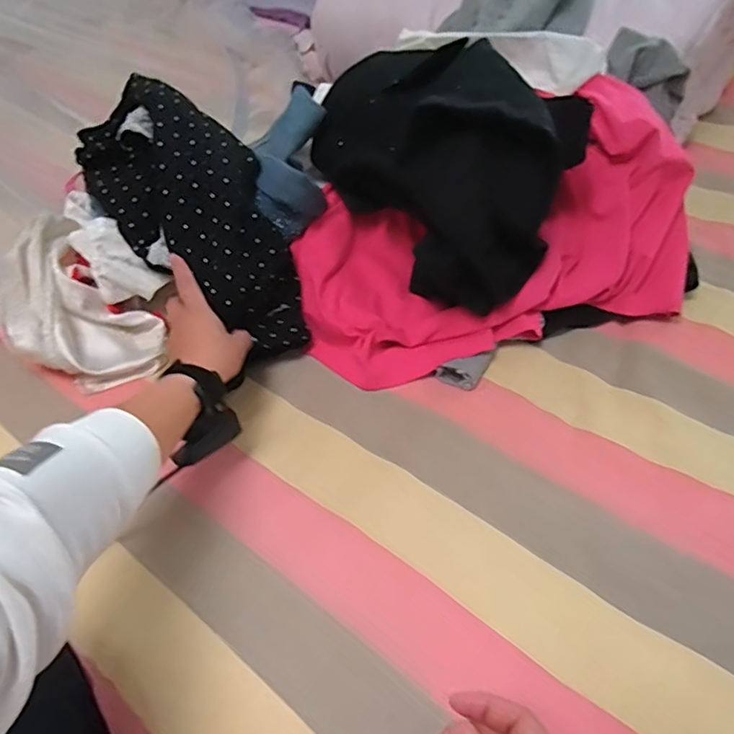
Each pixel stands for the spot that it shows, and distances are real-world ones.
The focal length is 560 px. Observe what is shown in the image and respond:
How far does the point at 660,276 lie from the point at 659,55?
31.0 cm

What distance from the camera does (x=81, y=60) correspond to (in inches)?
43.25

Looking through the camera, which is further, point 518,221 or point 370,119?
point 370,119

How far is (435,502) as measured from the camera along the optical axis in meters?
0.577

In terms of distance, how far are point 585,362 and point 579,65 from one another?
1.287ft

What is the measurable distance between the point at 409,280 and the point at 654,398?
0.316 meters

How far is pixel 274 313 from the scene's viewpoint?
66.5 cm

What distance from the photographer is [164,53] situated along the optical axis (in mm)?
1182

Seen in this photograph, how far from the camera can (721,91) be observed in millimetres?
1041

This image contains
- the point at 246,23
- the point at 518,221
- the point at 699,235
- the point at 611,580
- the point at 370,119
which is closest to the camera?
the point at 611,580

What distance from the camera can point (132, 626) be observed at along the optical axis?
0.475 meters

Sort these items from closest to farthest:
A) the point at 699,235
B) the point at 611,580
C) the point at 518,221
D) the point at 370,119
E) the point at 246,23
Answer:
the point at 611,580 < the point at 518,221 < the point at 370,119 < the point at 699,235 < the point at 246,23

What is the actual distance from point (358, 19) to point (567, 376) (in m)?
0.797

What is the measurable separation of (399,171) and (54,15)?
928mm

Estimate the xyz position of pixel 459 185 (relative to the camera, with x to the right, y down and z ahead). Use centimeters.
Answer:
(9.8, -19.1, 58.8)

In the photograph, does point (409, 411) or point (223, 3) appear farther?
point (223, 3)

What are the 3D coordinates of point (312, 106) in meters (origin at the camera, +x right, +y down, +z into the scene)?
(-0.068, -0.328, 0.701)

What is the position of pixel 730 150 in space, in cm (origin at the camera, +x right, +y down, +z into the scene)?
(62.4, -37.2, 95.7)

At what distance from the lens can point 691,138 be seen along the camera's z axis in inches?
38.74

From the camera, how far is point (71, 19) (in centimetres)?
110.3

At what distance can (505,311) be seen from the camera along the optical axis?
0.655 meters

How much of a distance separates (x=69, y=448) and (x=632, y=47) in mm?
811
